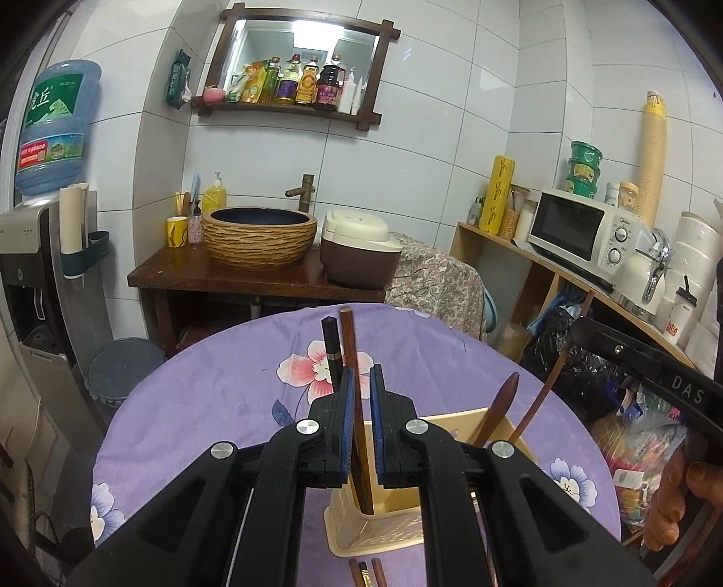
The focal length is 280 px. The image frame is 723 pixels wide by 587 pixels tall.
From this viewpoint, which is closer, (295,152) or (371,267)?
(371,267)

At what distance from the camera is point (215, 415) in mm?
303

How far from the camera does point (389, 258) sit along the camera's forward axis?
748mm

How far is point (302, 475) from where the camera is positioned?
0.065 meters

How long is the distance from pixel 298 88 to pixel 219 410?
3.438ft

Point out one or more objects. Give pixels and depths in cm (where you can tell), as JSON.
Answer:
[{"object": "cream plastic slotted utensil holder", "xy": [384, 535], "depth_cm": 15.3}, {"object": "white microwave", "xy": [583, 230], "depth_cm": 68.6}, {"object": "blue water bottle", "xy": [57, 127]}, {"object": "brown wooden spoon", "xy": [495, 413], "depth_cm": 19.3}, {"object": "black chopstick", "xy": [332, 350], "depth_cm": 13.8}, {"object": "woven-pattern basin", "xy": [260, 237], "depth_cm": 68.7}]

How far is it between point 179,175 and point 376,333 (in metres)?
0.985

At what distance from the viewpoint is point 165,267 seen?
675 millimetres

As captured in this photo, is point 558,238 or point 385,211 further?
point 385,211

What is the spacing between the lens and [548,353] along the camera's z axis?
67.6 centimetres

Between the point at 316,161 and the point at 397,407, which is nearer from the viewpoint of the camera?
the point at 397,407

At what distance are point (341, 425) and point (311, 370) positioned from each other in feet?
1.191

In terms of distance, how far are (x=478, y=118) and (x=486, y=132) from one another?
0.285 feet

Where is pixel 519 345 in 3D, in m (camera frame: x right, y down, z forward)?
(0.641, 0.171, 0.992)

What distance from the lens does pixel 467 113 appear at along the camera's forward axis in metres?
1.018

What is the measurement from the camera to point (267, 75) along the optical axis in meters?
0.720

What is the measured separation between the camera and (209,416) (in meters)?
0.299

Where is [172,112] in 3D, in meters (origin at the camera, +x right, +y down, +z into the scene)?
(-0.656, -0.661, 0.614)
